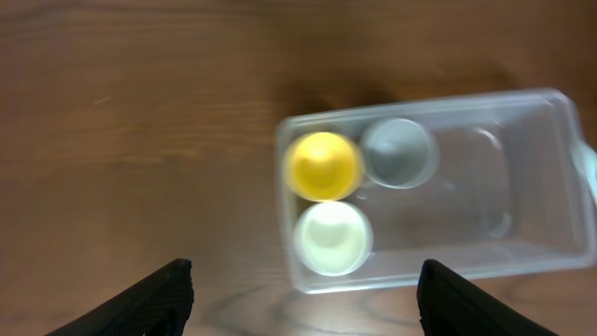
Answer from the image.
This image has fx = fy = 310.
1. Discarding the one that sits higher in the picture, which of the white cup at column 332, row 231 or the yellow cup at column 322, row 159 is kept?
The white cup.
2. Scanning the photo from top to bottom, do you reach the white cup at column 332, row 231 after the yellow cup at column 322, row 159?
Yes.
